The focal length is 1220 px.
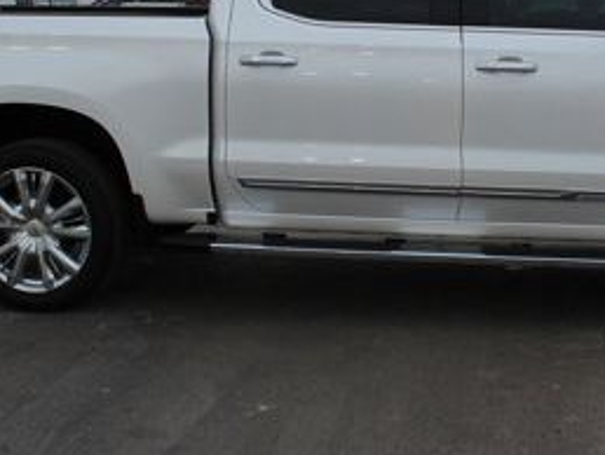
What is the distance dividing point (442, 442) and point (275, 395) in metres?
0.83

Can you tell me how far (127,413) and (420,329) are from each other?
159cm

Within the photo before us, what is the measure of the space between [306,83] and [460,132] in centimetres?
75

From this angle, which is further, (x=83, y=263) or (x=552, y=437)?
(x=83, y=263)

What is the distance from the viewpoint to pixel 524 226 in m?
5.62

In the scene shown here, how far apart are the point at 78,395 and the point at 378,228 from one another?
159cm

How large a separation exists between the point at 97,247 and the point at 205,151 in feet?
2.41

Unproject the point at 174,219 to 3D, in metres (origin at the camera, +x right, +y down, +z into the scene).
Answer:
(-0.62, -0.04, 5.98)

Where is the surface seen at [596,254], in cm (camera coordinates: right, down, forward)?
(135, 12, 559)

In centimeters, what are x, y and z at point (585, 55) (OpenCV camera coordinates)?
(128, -77, 542)

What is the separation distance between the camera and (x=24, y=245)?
6125 millimetres

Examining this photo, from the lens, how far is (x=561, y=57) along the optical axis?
5431 millimetres

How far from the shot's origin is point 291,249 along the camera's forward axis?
5.84m

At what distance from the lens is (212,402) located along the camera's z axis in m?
4.91

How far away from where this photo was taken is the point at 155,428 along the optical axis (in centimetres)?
465

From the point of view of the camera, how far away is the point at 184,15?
599cm

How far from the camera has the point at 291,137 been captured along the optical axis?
5.73m

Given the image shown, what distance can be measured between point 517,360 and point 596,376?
378 mm

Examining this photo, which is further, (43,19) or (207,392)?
(43,19)

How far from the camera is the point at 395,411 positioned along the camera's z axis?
15.6 feet

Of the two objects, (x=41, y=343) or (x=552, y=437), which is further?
(x=41, y=343)
